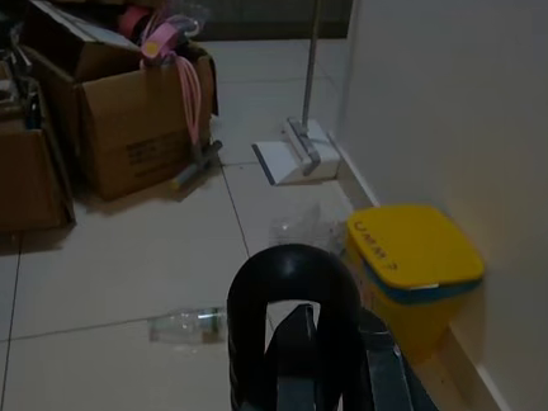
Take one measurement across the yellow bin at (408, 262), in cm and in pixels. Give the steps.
Real size ≈ 26.0 cm
Edge pixels: (365, 209), (452, 316)
Size in pixels = √((452 - 365)² + (316 - 209)²) = 138 px
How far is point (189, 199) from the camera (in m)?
1.315
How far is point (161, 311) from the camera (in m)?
1.071
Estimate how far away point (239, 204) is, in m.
1.325
